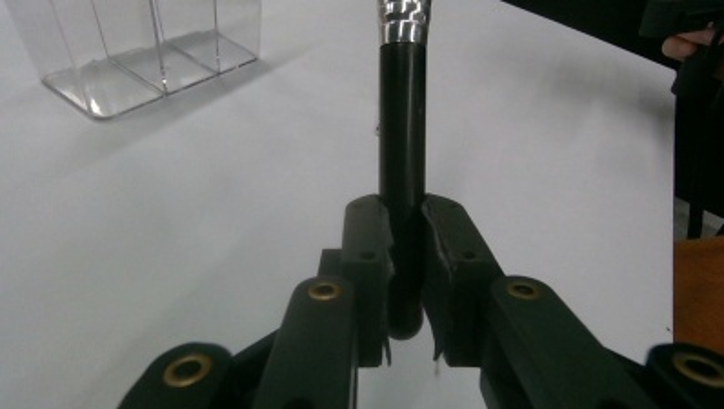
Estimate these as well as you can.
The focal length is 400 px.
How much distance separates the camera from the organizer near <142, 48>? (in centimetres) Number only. 21.3
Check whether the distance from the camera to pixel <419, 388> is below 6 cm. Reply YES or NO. NO
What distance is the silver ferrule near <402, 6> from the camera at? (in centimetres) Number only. 8.5
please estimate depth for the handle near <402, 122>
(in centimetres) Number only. 8.6
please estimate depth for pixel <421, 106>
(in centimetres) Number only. 8.8
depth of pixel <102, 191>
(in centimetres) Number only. 18.8
